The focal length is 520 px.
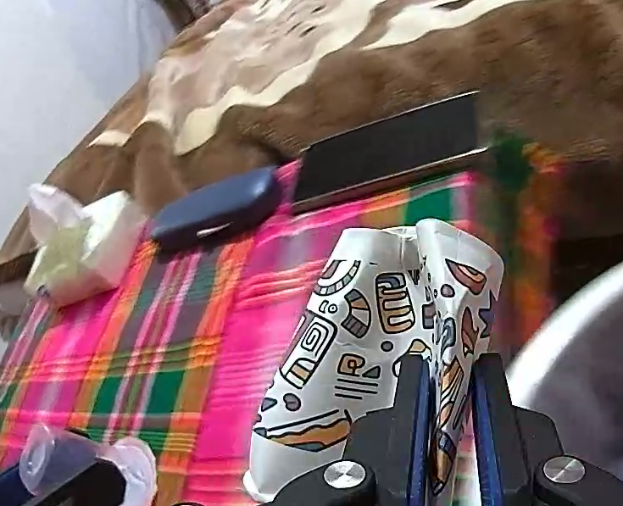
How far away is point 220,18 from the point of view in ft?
4.54

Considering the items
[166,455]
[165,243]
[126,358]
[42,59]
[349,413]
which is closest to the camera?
[349,413]

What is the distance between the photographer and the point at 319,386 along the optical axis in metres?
0.13

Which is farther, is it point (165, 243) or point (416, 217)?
point (165, 243)

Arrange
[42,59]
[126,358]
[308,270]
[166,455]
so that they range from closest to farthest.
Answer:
1. [166,455]
2. [308,270]
3. [126,358]
4. [42,59]

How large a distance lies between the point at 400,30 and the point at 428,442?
64.4cm

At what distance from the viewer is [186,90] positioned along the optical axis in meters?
0.94

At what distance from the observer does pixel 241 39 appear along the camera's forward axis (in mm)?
1088

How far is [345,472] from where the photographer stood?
0.08 metres

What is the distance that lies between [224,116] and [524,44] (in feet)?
1.28

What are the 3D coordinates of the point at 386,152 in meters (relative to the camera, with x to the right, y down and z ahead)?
(0.052, -0.072, 0.368)

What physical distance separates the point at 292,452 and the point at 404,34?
0.60 meters

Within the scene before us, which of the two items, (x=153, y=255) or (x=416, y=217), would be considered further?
(x=153, y=255)

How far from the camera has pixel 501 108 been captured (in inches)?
18.87

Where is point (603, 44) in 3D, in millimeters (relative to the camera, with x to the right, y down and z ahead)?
(280, -211, 430)

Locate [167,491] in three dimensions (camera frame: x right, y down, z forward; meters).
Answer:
(-0.090, 0.135, 0.276)

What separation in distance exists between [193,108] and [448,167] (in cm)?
65.6

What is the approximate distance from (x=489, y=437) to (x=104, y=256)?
0.46 metres

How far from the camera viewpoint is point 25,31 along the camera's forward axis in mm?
1604

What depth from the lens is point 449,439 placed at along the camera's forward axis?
9.7 cm

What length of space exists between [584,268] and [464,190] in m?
0.27

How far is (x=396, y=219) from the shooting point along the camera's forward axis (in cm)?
32.0

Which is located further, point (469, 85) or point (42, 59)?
point (42, 59)
